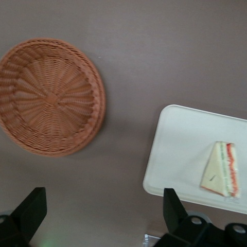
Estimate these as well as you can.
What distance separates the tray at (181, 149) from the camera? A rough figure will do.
The camera is 22 in from the tray at (181, 149).
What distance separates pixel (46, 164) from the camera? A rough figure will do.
The camera is 23 in from pixel (46, 164).
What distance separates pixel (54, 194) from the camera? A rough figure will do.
The camera is 24 in from pixel (54, 194).
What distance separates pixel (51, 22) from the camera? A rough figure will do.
The camera is 20 in from pixel (51, 22).
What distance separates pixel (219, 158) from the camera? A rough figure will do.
The camera is 21 in from pixel (219, 158).
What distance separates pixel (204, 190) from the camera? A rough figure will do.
The camera is 23 in from pixel (204, 190).
